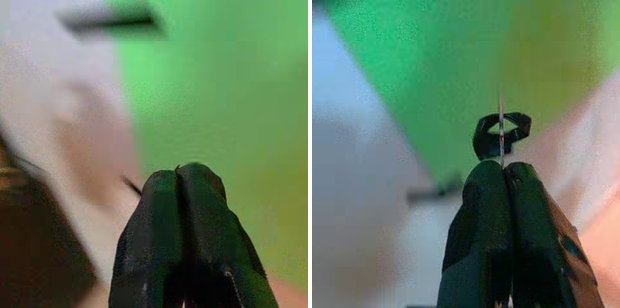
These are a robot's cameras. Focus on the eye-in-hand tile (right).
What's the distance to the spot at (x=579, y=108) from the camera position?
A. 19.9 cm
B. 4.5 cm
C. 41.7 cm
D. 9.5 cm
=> C
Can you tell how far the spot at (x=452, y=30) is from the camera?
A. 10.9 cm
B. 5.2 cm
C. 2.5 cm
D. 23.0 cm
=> D
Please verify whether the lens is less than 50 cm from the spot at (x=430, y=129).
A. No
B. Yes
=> B
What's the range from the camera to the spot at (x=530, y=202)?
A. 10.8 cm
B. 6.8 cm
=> B
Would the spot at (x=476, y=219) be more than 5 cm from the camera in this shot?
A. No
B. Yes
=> B
